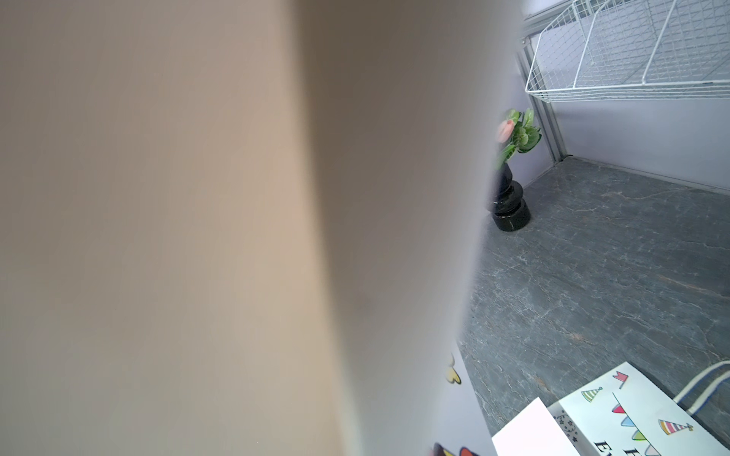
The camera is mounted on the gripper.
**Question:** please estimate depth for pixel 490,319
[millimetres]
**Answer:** That's 569 millimetres.

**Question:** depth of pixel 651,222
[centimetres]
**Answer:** Close to 50.5 centimetres.

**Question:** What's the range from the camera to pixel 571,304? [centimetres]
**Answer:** 49.1 centimetres, roughly.

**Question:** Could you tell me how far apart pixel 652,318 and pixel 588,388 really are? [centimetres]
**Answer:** It comes to 15.1 centimetres.

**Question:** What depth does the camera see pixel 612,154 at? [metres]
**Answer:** It's about 0.657 metres away.

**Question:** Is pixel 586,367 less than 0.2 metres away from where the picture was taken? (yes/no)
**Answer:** No.

